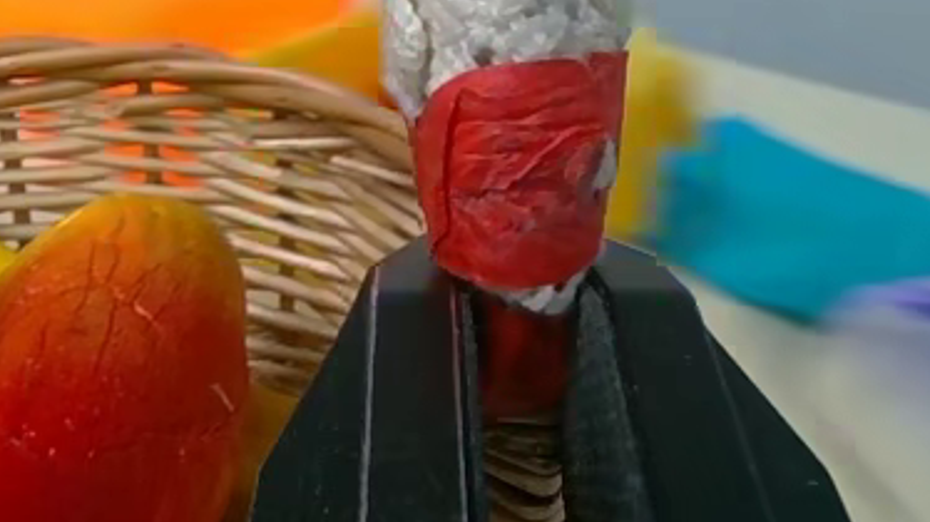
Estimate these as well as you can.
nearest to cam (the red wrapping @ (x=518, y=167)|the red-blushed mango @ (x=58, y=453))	the red wrapping
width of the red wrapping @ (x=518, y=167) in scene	1.5 cm
